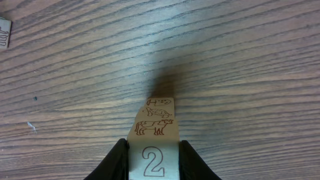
Estimate the camera's range to the tower at (160, 106). Use cm. -> 14.8
